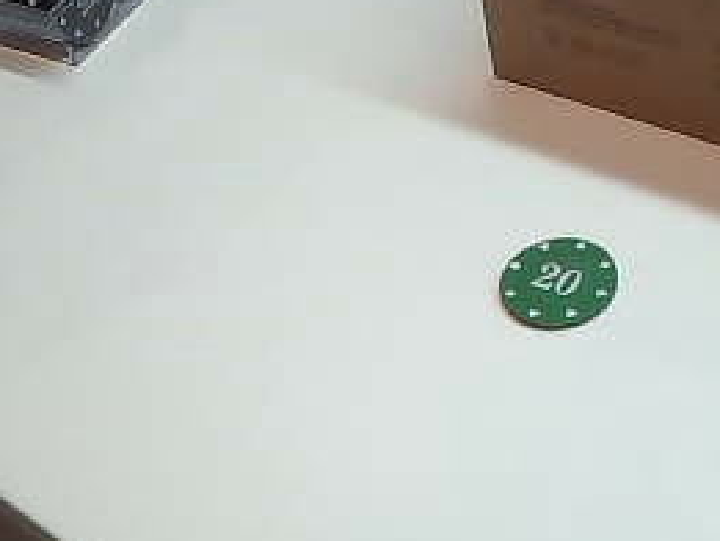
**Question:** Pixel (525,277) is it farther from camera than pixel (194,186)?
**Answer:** no

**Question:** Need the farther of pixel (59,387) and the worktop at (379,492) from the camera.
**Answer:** pixel (59,387)

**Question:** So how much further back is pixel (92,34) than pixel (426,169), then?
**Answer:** 10.5 centimeters

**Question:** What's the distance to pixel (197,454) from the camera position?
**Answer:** 40.2 centimeters

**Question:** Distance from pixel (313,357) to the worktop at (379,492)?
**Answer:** 6.2 centimeters

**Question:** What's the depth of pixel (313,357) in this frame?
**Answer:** 41.8 centimeters

